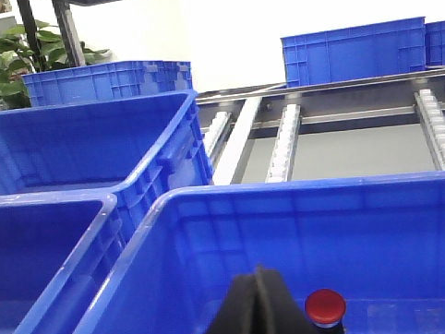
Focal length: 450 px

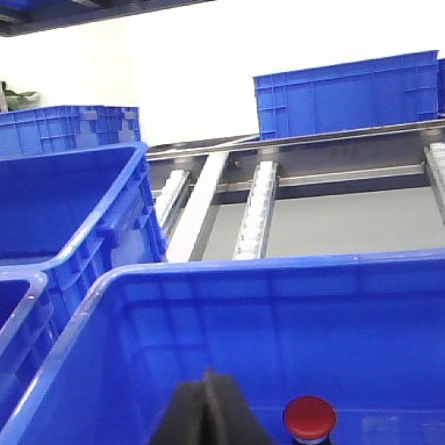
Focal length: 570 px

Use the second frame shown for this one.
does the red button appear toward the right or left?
Right.
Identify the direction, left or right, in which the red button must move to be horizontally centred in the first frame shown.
Left.
